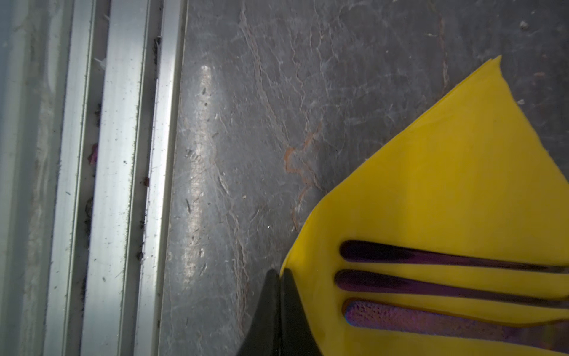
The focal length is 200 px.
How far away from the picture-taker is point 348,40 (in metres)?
0.121

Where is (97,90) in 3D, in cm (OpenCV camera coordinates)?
(-10.1, -4.1, 11.0)

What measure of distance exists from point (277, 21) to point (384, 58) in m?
0.069

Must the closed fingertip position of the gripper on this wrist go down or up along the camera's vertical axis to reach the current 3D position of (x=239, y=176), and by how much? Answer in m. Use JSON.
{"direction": "up", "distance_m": 0.047}

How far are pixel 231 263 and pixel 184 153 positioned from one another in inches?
2.56

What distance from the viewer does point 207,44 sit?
115 mm

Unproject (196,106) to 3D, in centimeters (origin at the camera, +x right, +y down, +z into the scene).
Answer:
(-4.7, -3.4, 11.4)

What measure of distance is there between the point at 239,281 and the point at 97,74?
0.135 meters

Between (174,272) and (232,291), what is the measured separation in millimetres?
35

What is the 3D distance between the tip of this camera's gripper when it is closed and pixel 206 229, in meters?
0.049

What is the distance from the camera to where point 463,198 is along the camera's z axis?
12.1 cm

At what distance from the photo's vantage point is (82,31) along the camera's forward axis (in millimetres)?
109

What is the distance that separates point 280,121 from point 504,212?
148mm

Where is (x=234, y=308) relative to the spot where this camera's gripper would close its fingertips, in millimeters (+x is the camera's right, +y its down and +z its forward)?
(-25, 24, 21)

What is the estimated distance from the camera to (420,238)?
0.120 meters

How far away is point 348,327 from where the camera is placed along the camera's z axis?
117 millimetres

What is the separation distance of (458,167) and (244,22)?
0.499 ft

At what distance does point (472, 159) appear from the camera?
0.122 metres

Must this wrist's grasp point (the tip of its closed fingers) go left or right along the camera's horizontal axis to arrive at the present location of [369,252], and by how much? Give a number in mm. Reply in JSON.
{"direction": "right", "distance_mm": 54}

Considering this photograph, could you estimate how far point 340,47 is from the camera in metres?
0.120

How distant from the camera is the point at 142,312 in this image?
0.368 ft

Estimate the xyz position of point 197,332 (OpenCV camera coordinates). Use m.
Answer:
(-0.047, 0.087, 0.114)
